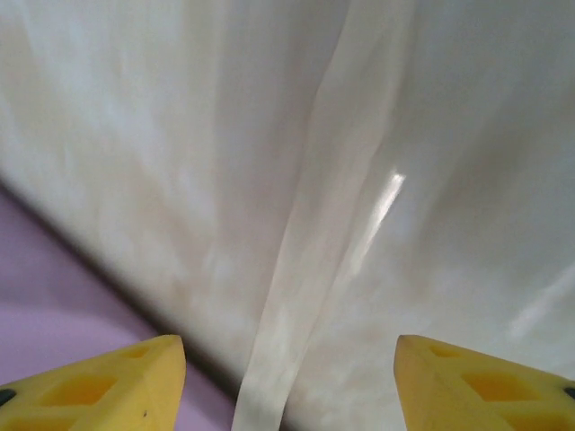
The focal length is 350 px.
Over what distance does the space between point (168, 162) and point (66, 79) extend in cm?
5.0

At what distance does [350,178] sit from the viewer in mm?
112

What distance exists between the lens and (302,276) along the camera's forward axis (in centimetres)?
14.1

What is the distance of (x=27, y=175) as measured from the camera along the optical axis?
176mm

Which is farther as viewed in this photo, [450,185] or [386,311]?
[386,311]

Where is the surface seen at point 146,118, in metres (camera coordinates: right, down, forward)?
(-0.052, -0.037, 0.129)

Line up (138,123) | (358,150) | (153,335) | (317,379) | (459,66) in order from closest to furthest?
(459,66) < (358,150) < (138,123) < (317,379) < (153,335)

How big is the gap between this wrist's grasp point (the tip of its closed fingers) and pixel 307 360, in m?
0.082

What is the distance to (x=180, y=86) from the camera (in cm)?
11.8

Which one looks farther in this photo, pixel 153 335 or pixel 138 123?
pixel 153 335

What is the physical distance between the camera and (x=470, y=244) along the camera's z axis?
10.8 cm

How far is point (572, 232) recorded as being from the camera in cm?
9.5

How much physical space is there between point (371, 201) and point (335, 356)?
0.082 metres

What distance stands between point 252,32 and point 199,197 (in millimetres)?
65

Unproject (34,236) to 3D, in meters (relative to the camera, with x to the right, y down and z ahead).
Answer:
(-0.142, 0.010, 0.197)

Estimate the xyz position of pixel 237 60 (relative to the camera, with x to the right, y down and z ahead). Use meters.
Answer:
(-0.015, -0.048, 0.106)

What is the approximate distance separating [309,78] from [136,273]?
138 mm

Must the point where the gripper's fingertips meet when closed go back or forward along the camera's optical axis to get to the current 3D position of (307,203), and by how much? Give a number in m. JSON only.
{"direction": "forward", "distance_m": 0.029}

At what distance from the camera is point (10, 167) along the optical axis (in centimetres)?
17.7

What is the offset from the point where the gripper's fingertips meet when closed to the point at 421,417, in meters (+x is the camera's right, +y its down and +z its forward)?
(0.029, 0.009, -0.016)

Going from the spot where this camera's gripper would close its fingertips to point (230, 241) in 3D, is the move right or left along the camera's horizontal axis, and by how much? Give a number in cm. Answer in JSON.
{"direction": "left", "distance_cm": 2.4}

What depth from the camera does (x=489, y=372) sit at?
7.1 centimetres

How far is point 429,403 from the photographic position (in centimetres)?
7.3

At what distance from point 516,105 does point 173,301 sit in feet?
0.550

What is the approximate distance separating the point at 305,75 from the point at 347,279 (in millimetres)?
74

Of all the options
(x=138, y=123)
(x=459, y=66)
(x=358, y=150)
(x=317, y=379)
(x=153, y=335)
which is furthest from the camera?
(x=153, y=335)

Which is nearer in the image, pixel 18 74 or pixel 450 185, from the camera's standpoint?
pixel 450 185
